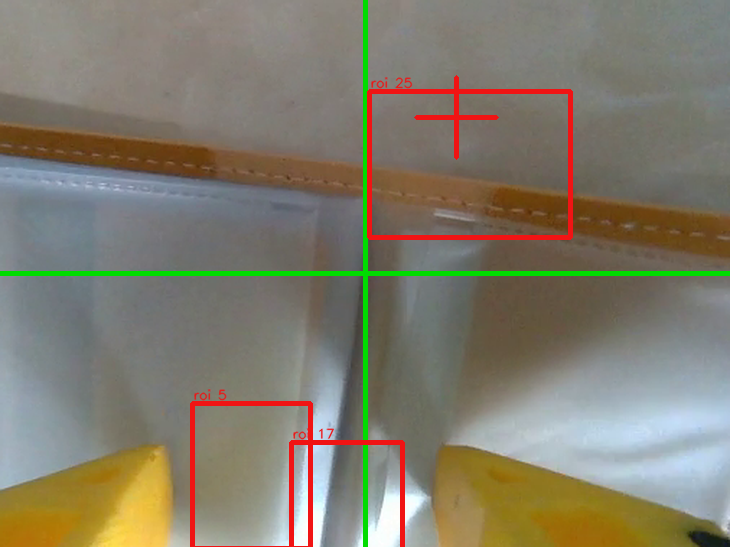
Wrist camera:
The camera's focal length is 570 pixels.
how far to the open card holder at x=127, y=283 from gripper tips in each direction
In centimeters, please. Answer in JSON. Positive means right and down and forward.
{"right_cm": -2.9, "down_cm": -2.8, "forward_cm": 1.5}
